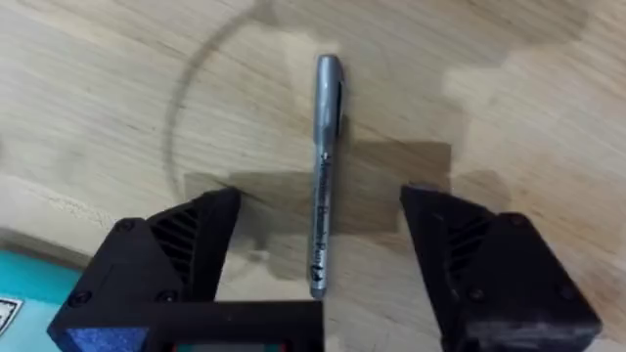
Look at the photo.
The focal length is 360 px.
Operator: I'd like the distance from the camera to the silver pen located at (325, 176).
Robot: 19.6 centimeters
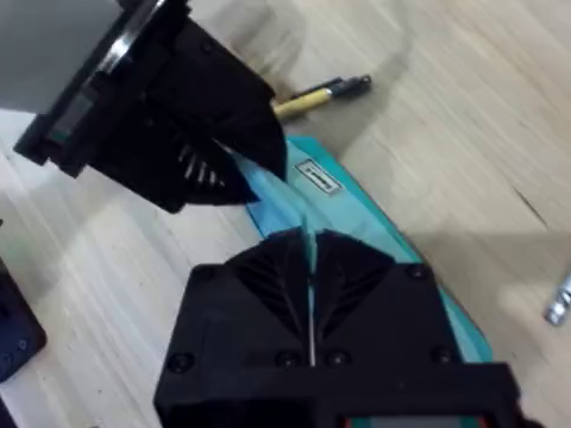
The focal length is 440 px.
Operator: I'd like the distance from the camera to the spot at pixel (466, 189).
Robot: 31.0 centimeters
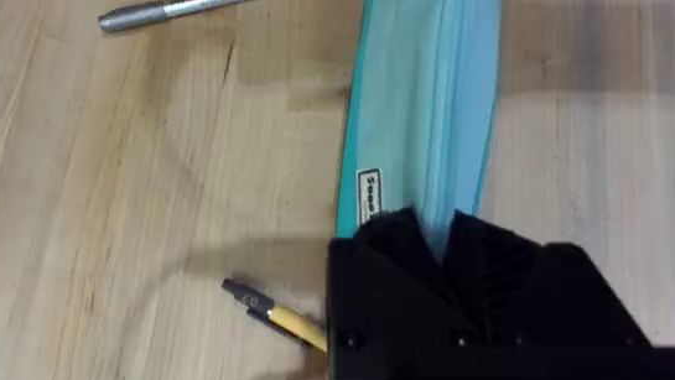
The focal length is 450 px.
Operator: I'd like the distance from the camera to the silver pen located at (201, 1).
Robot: 30.5 centimeters
